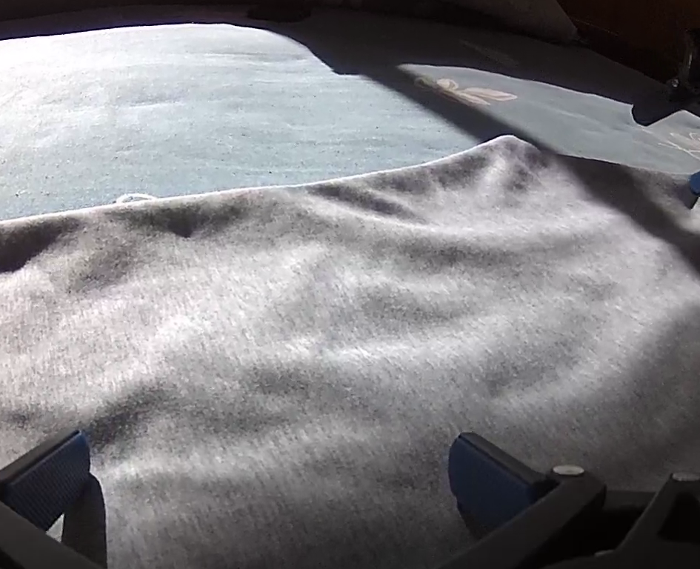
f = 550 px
Input: What's the range from the camera to the spot at pixel (112, 211) in cm?
Output: Approx. 21.6 cm
Input: What's the range from the camera to the spot at pixel (467, 443) in cm?
Output: Approx. 13.2 cm
Input: What's the range from the camera to the spot at pixel (634, 152) in cm?
Output: Approx. 48.4 cm
Input: What's the range from the camera to the spot at pixel (170, 548) in cm?
Output: Approx. 12.1 cm
Input: What's the range from the camera to the spot at pixel (485, 562) in cm?
Output: Approx. 6.8 cm
Input: What's the range from the camera to the spot at pixel (59, 326) in cm?
Output: Approx. 17.3 cm
